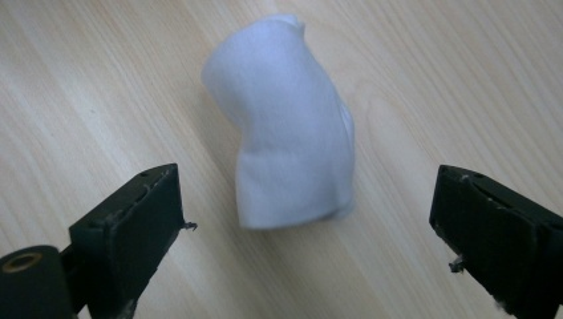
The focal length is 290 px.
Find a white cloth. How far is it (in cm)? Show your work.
Pixel: (266, 81)
Edges: (256, 21), (309, 221)
Apparent span = sqrt((309 - 256)**2 + (221 - 21)**2) = 207 px
True span ~ 8.7 cm
Depth = focal length * true span / apparent span = 290 * 8.7 / 207 = 12.2 cm
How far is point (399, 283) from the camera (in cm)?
17.0
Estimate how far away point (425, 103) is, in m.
0.19
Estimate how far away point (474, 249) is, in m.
0.08
